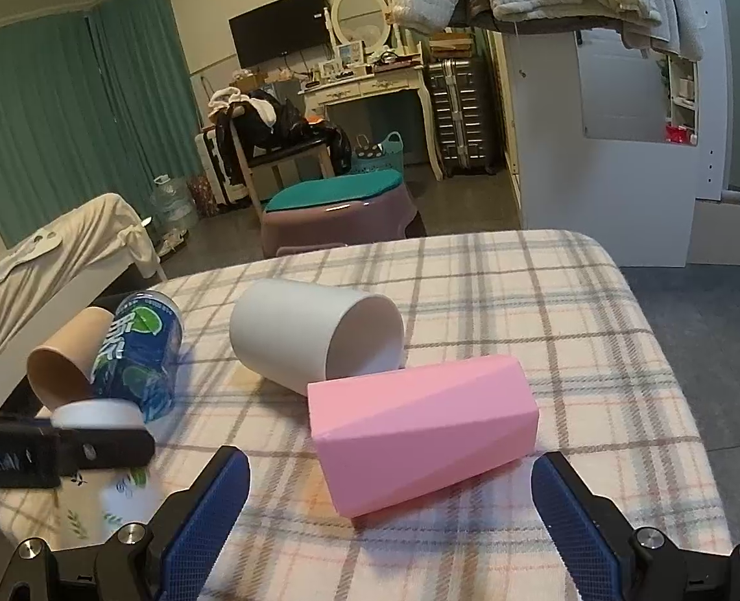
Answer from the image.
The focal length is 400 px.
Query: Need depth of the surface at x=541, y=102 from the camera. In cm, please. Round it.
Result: 95 cm
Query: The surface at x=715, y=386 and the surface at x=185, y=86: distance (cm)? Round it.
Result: 372 cm
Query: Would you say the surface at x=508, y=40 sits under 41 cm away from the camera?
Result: no
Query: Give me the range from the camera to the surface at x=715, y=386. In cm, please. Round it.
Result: 69 cm
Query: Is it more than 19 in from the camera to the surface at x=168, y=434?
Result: no
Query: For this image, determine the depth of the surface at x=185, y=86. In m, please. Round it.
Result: 2.74 m
